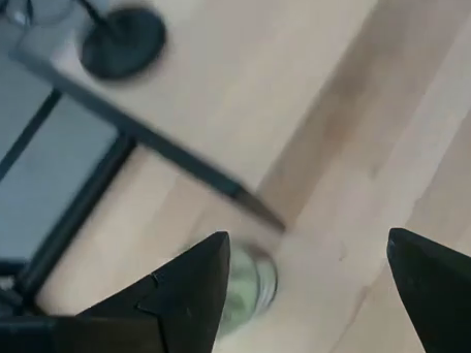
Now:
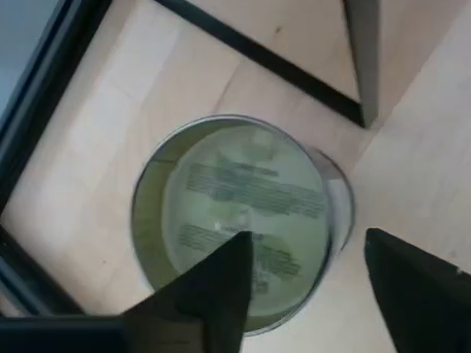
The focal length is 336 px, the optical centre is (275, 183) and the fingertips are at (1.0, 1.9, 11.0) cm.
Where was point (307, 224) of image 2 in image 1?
[247, 285]
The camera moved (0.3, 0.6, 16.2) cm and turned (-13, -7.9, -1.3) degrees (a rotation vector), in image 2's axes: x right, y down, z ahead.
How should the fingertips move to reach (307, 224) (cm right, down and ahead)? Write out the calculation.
Match in image 1: (247, 285)
Lens distortion: small, but there's too little parallax to triangulate reliably
Depth by eye ~ 11.7 cm
Right of the camera = (x - centre x) * depth / focal length = (307 - 275) * 11.7 / 336 = 1.1 cm
Down from the camera = (y - centre y) * depth / focal length = (224 - 183) * 11.7 / 336 = 1.4 cm
From the fingertips = (right, down, depth) - fingertips = (1.1, 1.4, 11.7) - (1.0, 1.9, 11.0) = (0.1, -0.5, 0.7) cm
If I closed now, would that point be between the fingertips? maybe
